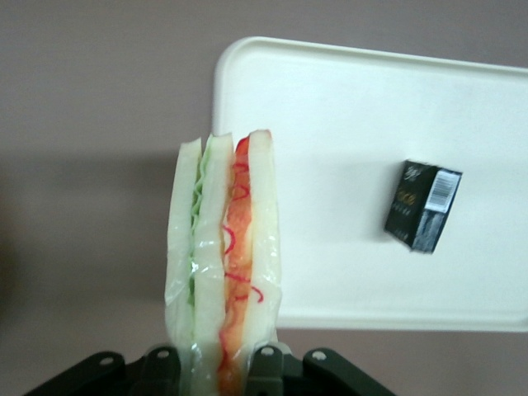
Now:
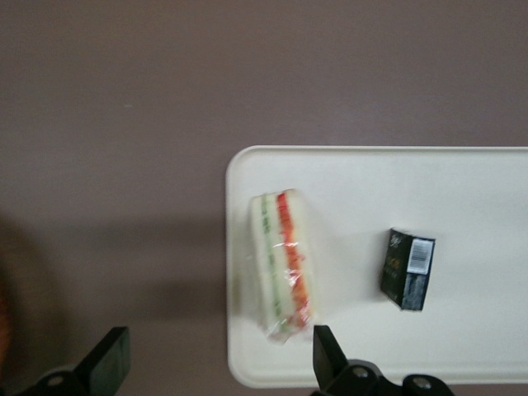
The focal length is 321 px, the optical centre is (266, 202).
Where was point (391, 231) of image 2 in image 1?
[407, 162]
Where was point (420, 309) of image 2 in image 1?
[431, 251]
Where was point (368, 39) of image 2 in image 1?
out of view
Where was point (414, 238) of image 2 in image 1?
[439, 170]
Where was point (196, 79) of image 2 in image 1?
out of view
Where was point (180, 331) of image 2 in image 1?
[151, 262]
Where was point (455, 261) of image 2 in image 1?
[470, 202]
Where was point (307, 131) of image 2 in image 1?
[323, 27]
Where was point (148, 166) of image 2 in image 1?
[113, 52]
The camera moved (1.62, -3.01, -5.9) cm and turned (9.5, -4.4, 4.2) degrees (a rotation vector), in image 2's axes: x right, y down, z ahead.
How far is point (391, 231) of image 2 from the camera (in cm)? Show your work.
Same point in image 1: (407, 162)
Lens distortion: small
With the camera's turn undone = (407, 162) rotated by (-9.5, 4.4, -4.2) degrees = (434, 204)
Disparity in x = 434 - 391 = 43 px
Pixels from centre = 434 - 266 = 168 px
Depth = (focal length · move right - pixels from centre · move ahead) / disparity = (321 · 1.62 - 168 · (-5.9)) / 43 = (520.02 - (-991.2)) / 43 = 1511.22 / 43 = 35.1 cm
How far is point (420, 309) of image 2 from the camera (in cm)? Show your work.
Same point in image 1: (431, 251)
Lens distortion: small
With the camera's turn undone = (431, 251) rotated by (-9.5, 4.4, -4.2) degrees = (476, 297)
Disparity in x = 476 - 420 = 56 px
Pixels from centre = 476 - 266 = 210 px
Depth = (focal length · move right - pixels from centre · move ahead) / disparity = (321 · 1.62 - 210 · (-5.9)) / 56 = (520.02 - (-1239)) / 56 = 1759.02 / 56 = 31.4 cm
